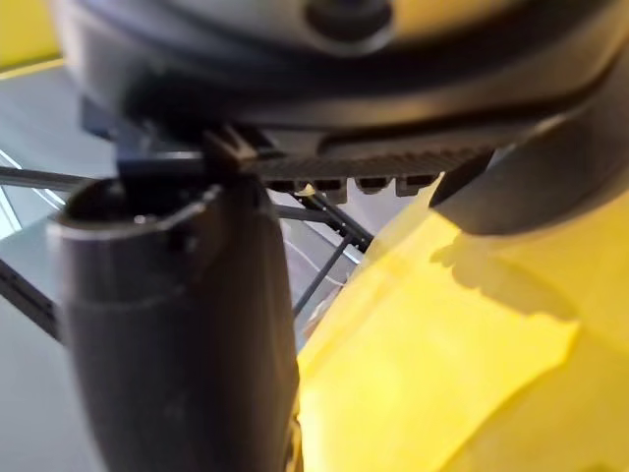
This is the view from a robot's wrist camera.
1. What's the camera depth reading for the surface at (155,319) in centimeters? Return JSON.
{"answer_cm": 4.4}
2. Where along the depth axis is the surface at (462,262), counting from the camera in centimeters? Return JSON.
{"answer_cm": 20.5}
3. What's the camera depth reading for the surface at (567,214) in centimeters? Return JSON.
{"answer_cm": 13.7}
